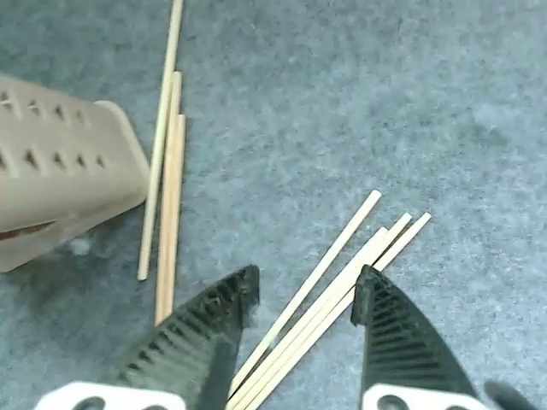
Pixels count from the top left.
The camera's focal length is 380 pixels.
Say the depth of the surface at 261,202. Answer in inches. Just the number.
10
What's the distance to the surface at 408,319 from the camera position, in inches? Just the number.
4
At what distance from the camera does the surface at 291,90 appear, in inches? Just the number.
9
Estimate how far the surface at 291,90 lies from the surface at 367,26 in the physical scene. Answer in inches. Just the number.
2
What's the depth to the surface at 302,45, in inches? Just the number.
9
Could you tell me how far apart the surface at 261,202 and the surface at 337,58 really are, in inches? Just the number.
4
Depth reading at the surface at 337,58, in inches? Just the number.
9
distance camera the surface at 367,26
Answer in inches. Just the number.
9
